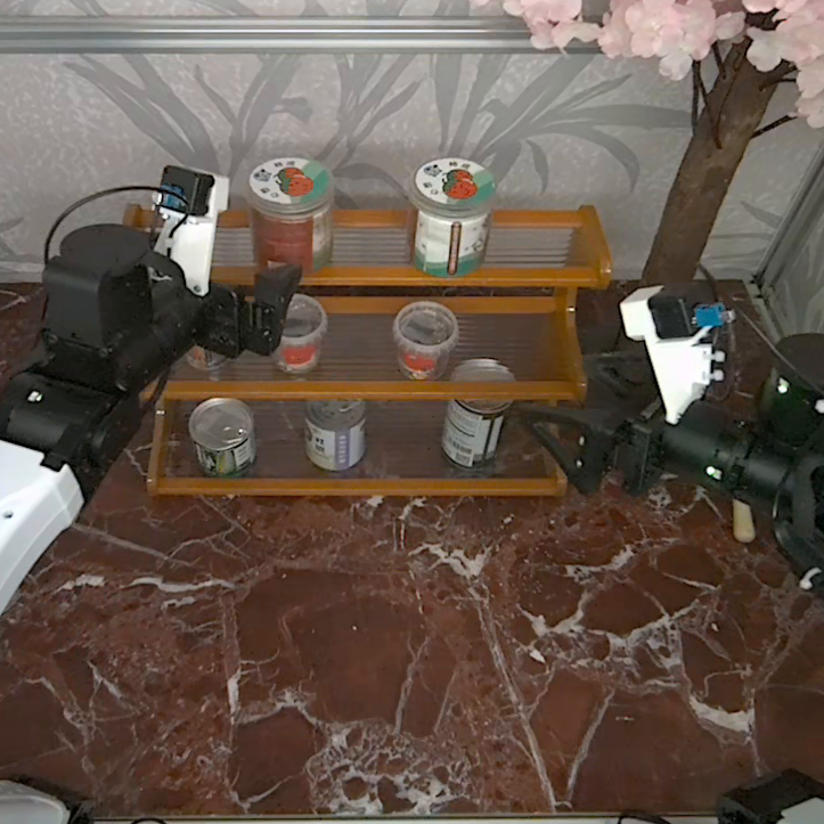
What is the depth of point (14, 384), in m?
0.542
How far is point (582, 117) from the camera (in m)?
1.084
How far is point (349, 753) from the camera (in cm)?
82.2
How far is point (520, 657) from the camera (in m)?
0.880
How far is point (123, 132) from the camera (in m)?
1.089
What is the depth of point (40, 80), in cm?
102.9
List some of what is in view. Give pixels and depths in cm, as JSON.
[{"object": "purple flower seed can", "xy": [335, 430], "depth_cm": 95.7}, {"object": "green corn seed can", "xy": [220, 427], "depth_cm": 97.4}]
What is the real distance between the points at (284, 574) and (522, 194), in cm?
61.2
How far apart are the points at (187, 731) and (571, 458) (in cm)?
49.1
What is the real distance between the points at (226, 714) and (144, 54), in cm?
75.0
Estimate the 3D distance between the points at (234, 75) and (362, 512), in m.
0.552
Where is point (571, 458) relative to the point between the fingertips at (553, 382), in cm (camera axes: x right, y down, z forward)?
-0.1, 5.4, -5.5
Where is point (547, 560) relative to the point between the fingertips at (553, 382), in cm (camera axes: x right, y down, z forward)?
6.6, 21.3, 27.8
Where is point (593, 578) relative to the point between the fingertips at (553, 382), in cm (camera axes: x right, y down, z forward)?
11.4, 23.0, 26.6
